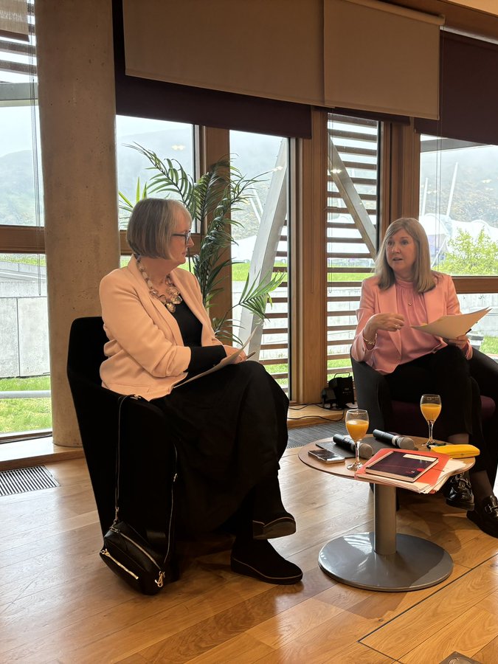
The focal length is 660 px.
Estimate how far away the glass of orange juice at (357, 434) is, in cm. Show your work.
Edges: (351, 409), (356, 471)
Physical size parallel to the image plane ~ 20.9 cm
Size in pixels = sqrt((356 - 351)**2 + (471 - 409)**2) = 62 px
Depth = focal length * physical size / size in pixels = 660 * 20.9 / 62 = 222.5 cm
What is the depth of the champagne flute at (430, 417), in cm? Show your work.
Edges: (429, 394), (429, 447)
Physical size parallel to the image plane ~ 18.7 cm
Size in pixels = 447 - 394 = 53 px
Depth = focal length * physical size / size in pixels = 660 * 18.7 / 53 = 232.9 cm
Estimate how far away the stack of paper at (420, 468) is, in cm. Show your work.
Edges: (356, 474), (470, 466)
Physical size parallel to the image plane ~ 34.5 cm
Size in pixels = sqrt((470 - 356)**2 + (474 - 466)**2) = 114 px
Depth = focal length * physical size / size in pixels = 660 * 34.5 / 114 = 199.7 cm
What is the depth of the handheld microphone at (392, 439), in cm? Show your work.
Edges: (372, 435), (416, 445)
Physical size parallel to the image plane ~ 15.8 cm
Size in pixels = sqrt((416 - 372)**2 + (445 - 435)**2) = 45 px
Depth = focal length * physical size / size in pixels = 660 * 15.8 / 45 = 231.7 cm
